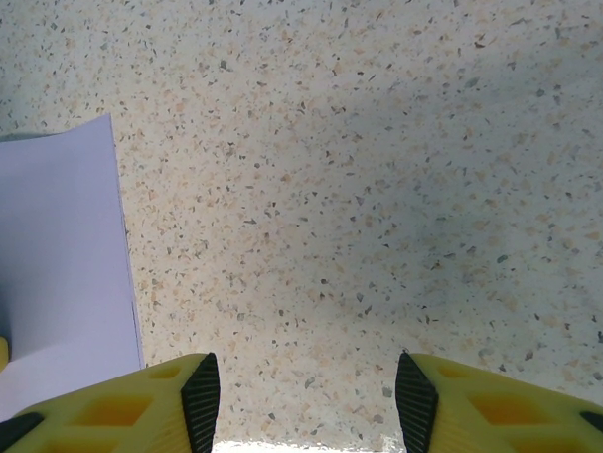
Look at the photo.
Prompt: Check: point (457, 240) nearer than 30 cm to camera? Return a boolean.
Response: True

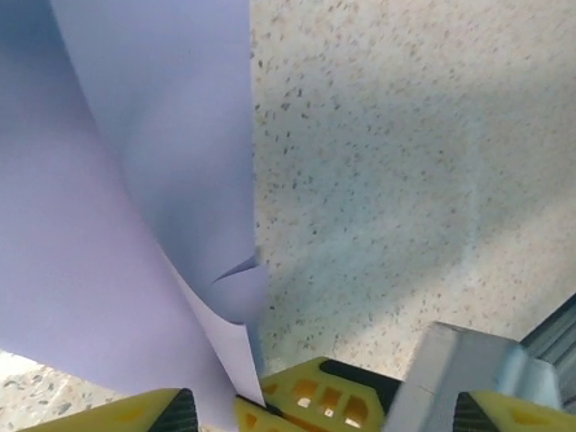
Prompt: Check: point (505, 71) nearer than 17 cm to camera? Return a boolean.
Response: False

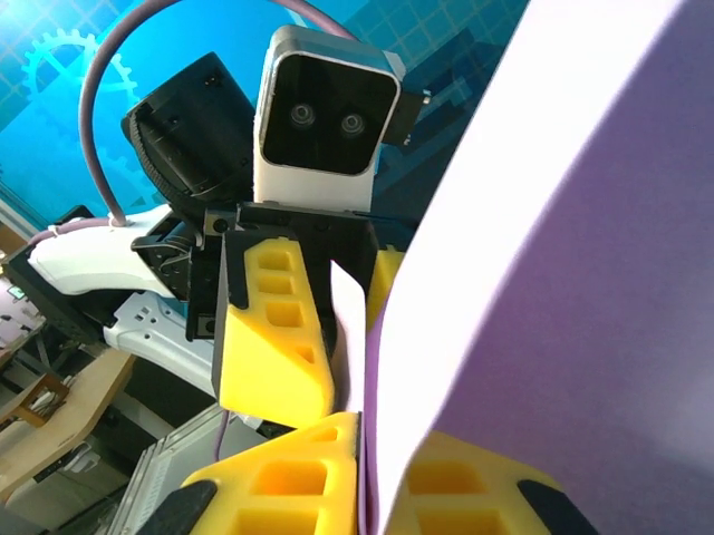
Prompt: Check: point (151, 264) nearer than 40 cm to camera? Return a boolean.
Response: True

